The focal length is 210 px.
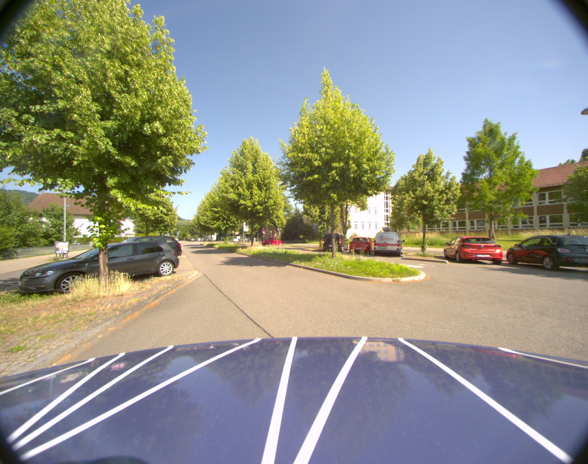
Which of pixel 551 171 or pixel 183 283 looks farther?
pixel 551 171

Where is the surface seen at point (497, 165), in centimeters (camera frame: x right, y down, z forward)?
(2209, -753, 2258)

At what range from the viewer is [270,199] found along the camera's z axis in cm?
1723

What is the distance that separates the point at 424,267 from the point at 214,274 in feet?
32.8

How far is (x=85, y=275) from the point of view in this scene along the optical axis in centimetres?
627

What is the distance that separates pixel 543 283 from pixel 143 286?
12.8 meters

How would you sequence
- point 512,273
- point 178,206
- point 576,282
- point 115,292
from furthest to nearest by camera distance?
point 178,206 > point 512,273 > point 576,282 > point 115,292

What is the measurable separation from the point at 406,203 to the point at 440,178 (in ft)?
7.08

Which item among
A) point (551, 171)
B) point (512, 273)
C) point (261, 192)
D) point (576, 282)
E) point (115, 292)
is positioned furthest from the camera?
point (551, 171)

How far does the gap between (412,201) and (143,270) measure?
48.1 feet

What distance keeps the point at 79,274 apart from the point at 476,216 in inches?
2052

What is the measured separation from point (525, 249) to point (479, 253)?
5.72 ft

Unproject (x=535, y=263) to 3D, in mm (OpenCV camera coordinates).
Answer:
(10407, 1275, 8960)

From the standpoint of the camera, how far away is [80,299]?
491 cm

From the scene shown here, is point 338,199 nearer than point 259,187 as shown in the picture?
Yes

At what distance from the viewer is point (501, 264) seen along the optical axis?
32.7 ft

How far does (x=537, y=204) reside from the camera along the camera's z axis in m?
32.6

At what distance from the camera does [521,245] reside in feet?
32.1

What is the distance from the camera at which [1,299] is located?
5.73 metres

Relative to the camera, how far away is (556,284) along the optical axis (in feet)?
20.7

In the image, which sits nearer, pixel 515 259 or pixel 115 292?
pixel 115 292

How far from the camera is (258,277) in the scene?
8.23 meters

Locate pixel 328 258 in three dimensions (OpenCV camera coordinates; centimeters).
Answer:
(157, 116, 987)
